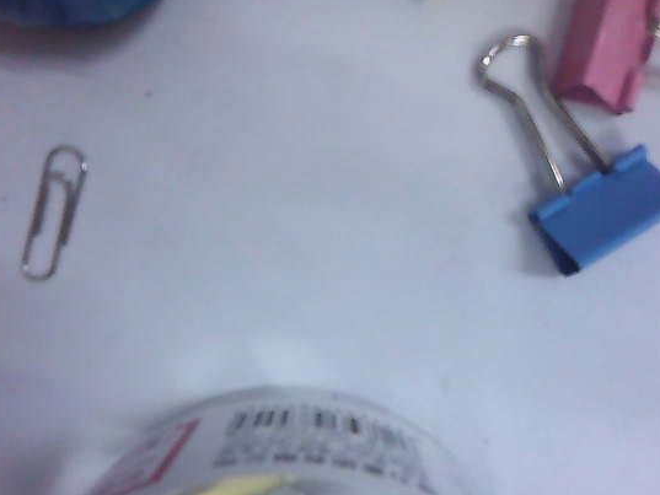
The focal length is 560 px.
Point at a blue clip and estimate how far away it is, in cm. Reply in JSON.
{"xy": [584, 222], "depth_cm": 11.2}
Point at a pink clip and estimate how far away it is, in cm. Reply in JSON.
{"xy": [608, 41], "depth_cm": 10.7}
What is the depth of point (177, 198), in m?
0.115
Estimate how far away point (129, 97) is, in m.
0.112
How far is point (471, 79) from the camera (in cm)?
11.5
